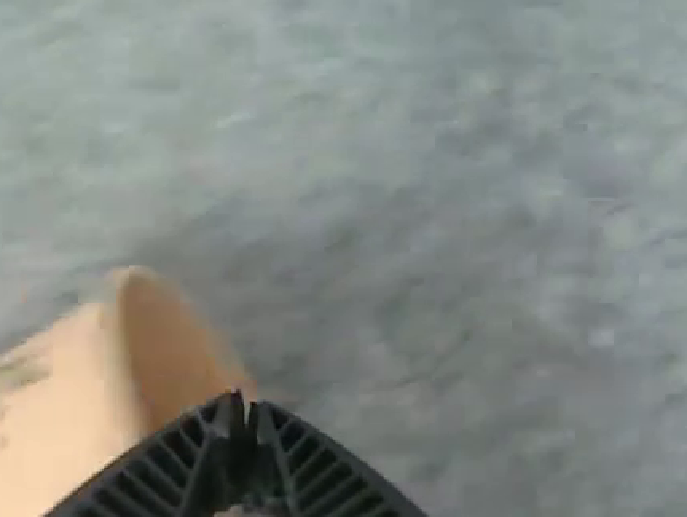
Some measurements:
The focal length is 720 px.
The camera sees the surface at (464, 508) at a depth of 17.3 cm.
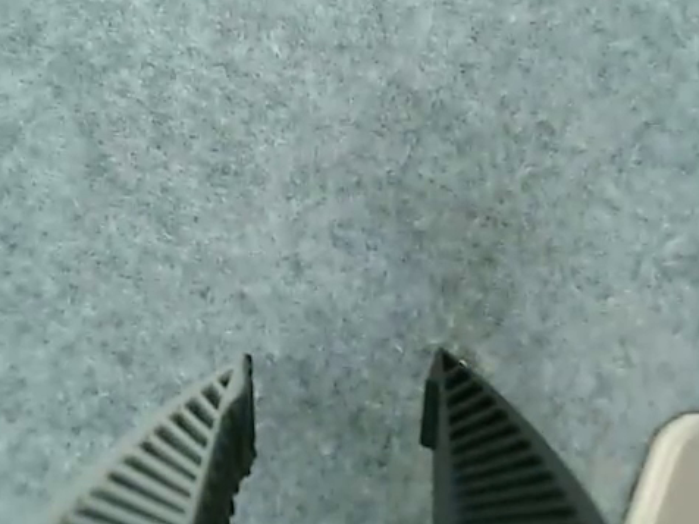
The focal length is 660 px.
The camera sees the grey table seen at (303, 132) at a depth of 20.1 cm.
